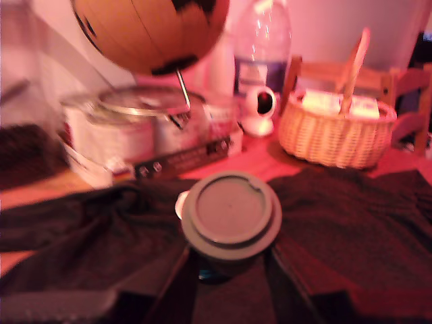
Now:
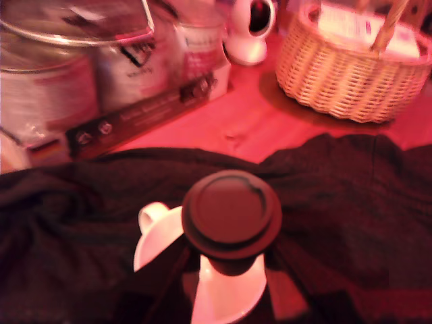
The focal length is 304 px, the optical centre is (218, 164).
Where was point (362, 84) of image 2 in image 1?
[338, 139]
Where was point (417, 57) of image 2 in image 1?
[378, 117]
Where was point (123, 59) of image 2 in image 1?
[171, 124]
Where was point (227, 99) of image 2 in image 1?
[242, 157]
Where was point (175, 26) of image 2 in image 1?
[203, 107]
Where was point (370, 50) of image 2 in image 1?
[339, 114]
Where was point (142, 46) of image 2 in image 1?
[182, 117]
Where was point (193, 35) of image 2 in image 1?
[215, 112]
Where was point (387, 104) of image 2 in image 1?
[361, 153]
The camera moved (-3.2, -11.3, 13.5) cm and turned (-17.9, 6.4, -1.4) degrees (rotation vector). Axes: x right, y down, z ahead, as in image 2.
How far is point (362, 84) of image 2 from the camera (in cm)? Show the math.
In image 1: (338, 139)
Lens distortion: small
With the camera's turn undone = (338, 139) rotated by (17.9, -6.4, 1.4) degrees = (309, 43)
Shift in x = 309 - 362 = -53 px
Pixels from centre = 309 - 218 = 91 px
Depth = (focal length × move right - pixels from centre × move ahead) / shift = (304 × (-3.2) - 91 × 13.5) / (-53) = (-972.8 - 1228.5) / (-53) = -2201.3 / (-53) = 41.5 cm
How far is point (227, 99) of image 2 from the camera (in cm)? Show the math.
In image 1: (242, 157)
Lens distortion: small
With the camera's turn undone = (242, 157) rotated by (17.9, -6.4, 1.4) degrees = (210, 58)
Shift in y = 58 - 99 = -41 px
Pixels from centre = 58 - 164 = -106 px
Depth = (focal length × move down - pixels from centre × move ahead) / shift = (304 × (-11.3) - (-106) × 13.5) / (-41) = (-3435.2 - (-1431)) / (-41) = -2004.2 / (-41) = 48.9 cm
